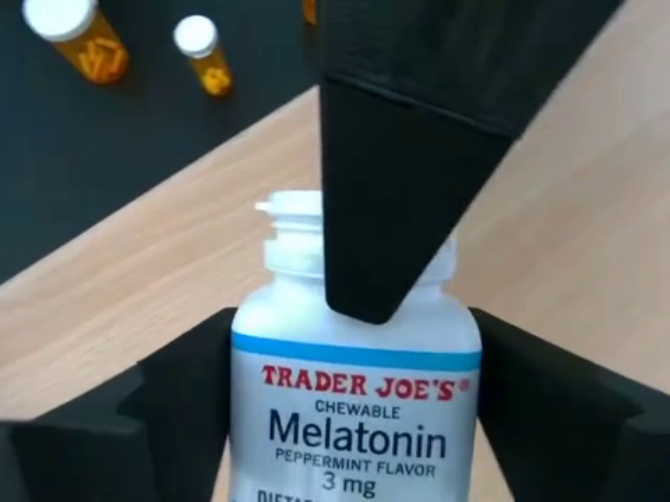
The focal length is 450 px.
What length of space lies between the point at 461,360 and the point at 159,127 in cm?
32.3

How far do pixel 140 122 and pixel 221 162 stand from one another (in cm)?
19.9

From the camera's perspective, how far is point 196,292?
173 mm

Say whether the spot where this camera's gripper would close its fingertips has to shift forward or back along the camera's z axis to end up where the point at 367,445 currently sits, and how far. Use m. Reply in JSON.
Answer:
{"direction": "back", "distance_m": 0.033}

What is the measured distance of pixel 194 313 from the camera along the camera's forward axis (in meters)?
0.171

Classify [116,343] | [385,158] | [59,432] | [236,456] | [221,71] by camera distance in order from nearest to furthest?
[59,432] < [385,158] < [236,456] < [116,343] < [221,71]

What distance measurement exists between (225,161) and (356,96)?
0.134m

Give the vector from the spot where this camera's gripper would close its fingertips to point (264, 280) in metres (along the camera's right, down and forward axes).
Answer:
(-0.030, -0.009, 0.064)

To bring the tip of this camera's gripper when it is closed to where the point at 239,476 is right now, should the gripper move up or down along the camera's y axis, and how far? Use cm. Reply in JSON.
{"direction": "down", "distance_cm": 2.2}

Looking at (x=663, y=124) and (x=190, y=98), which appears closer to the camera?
(x=663, y=124)

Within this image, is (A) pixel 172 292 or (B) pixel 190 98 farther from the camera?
(B) pixel 190 98

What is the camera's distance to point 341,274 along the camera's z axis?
71mm

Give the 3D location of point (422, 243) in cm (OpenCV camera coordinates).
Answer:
(1.3, -0.1, 6.7)

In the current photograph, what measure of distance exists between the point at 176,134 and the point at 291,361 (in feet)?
0.989

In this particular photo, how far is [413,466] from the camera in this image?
0.077 metres

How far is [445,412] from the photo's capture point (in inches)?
3.13

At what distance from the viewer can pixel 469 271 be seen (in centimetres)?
17.4

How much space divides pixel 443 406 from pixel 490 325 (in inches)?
0.95

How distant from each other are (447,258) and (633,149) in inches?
5.52

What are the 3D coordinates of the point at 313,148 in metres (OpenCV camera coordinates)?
(-0.009, -0.041, 0.183)

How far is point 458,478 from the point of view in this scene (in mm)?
81

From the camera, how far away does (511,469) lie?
0.284ft

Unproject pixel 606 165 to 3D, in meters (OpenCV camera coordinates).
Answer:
(0.105, -0.033, 0.181)

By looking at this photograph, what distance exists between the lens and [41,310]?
0.171 m

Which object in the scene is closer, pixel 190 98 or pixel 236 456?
pixel 236 456

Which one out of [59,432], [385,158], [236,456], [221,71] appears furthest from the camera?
[221,71]

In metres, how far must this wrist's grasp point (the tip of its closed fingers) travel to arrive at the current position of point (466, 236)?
0.086
